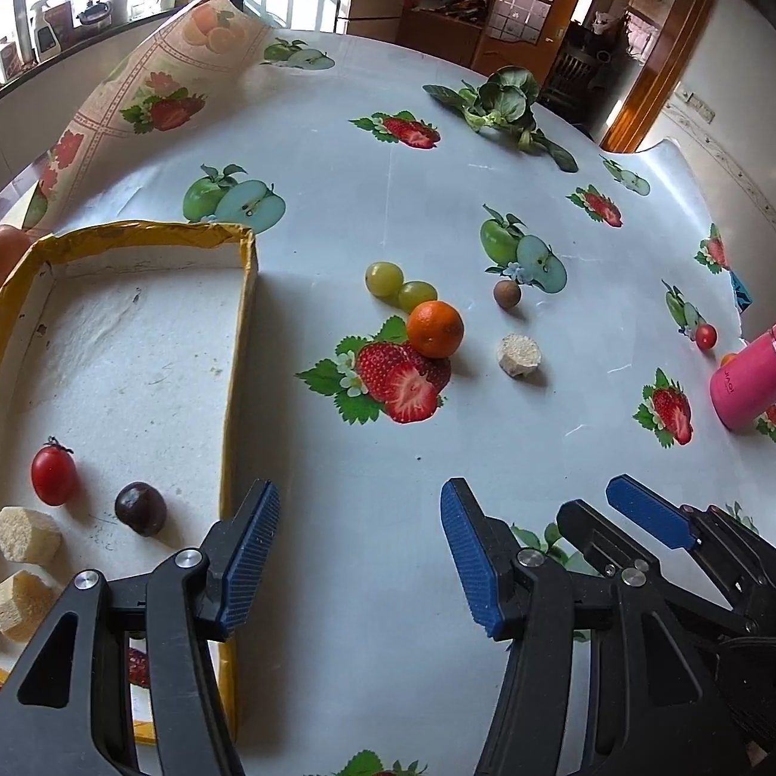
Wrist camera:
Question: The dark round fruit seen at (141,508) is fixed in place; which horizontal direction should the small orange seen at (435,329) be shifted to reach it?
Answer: left

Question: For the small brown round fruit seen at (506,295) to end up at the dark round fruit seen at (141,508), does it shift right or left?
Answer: left

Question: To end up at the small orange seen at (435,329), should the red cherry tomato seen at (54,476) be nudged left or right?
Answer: right

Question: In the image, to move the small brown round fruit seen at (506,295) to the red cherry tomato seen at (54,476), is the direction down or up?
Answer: down

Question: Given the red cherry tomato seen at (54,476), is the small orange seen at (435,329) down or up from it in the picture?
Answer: up

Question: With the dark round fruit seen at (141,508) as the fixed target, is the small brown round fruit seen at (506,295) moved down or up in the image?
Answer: down

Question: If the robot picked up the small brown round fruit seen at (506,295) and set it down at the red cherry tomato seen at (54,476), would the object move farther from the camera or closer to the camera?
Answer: closer

